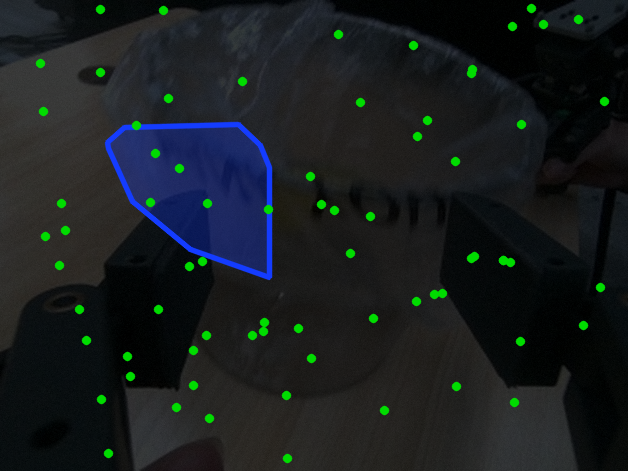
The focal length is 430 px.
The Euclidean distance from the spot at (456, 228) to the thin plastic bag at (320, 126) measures 6.1 inches.
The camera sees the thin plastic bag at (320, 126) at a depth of 9.6 inches.
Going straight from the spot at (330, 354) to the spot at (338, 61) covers 6.8 inches.
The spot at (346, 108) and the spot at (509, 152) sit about 3.7 inches from each other.
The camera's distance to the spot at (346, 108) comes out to 9.6 inches.
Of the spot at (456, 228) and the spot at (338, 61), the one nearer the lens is the spot at (456, 228).
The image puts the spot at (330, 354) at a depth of 10.3 inches.
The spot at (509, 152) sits 7.2 inches from the camera.
